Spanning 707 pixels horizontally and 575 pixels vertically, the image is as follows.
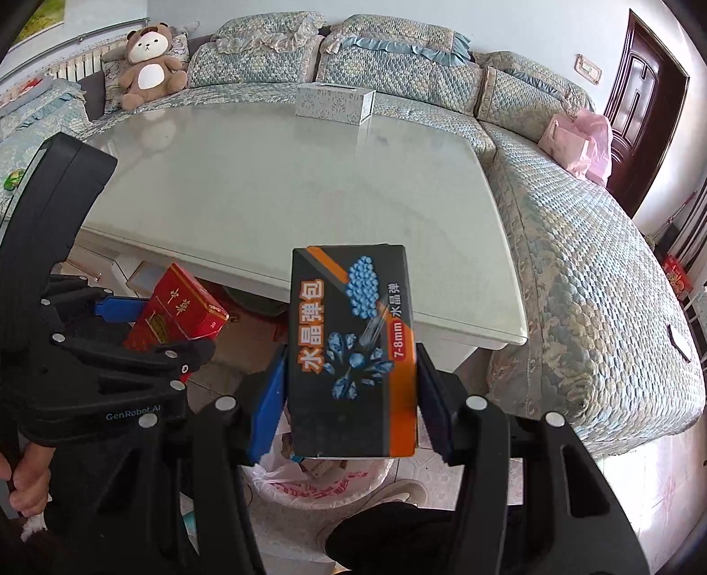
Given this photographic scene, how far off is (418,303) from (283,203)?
22.8cm

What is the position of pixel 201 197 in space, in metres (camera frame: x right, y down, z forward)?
(-0.232, -0.136, 0.362)

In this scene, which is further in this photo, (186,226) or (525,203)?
(525,203)

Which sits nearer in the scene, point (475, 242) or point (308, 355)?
point (308, 355)

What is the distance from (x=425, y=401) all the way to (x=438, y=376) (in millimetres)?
11

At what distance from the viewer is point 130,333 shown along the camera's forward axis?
0.154 metres

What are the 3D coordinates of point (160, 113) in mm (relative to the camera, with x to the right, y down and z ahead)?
(-746, -663, 712)

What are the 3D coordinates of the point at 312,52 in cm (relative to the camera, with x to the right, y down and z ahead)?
(-23.8, -134.4, 115.6)

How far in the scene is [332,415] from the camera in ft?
0.317

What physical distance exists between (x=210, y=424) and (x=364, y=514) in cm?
48.5

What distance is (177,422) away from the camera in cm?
6.5

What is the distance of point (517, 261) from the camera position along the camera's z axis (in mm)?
602

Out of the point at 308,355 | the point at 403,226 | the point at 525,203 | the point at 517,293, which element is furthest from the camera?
the point at 525,203

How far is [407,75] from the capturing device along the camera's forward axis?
116.0 centimetres

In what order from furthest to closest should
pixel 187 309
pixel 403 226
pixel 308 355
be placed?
pixel 403 226, pixel 187 309, pixel 308 355

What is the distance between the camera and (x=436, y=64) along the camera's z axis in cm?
110.1

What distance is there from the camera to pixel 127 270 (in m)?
0.512

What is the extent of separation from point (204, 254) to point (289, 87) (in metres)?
1.335

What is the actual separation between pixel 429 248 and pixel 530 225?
17.37 inches

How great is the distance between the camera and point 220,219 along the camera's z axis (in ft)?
1.094

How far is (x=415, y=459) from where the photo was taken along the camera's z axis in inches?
22.66

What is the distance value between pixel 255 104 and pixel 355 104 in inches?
15.35

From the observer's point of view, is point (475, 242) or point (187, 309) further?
point (475, 242)
